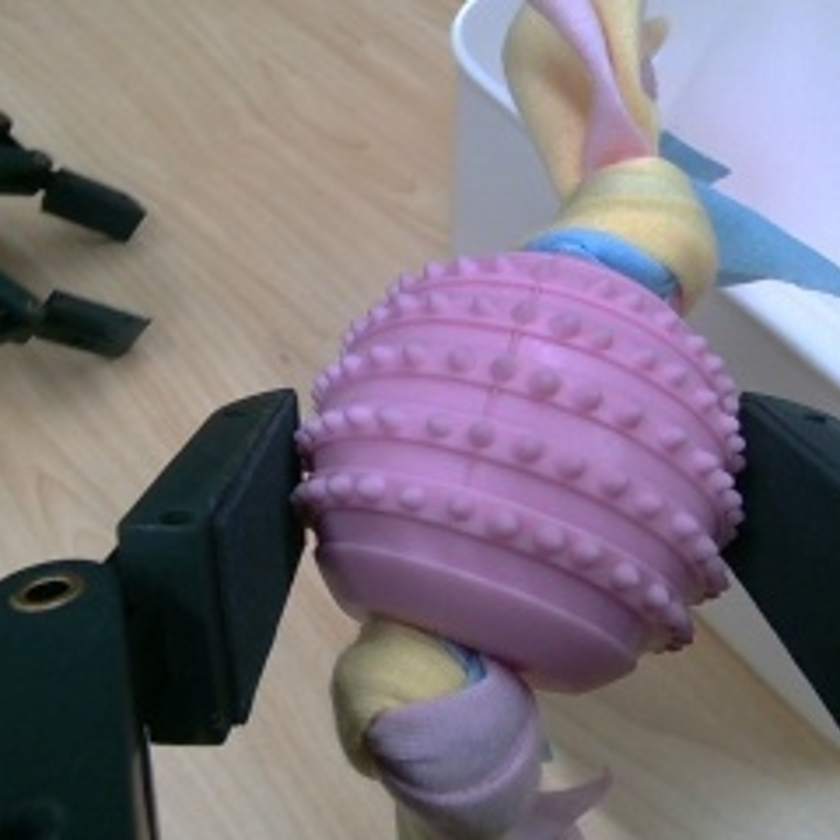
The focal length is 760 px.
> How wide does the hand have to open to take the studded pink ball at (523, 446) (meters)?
Approximately 0.05 meters.
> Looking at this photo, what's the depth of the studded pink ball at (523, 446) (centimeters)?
8 centimeters or so.
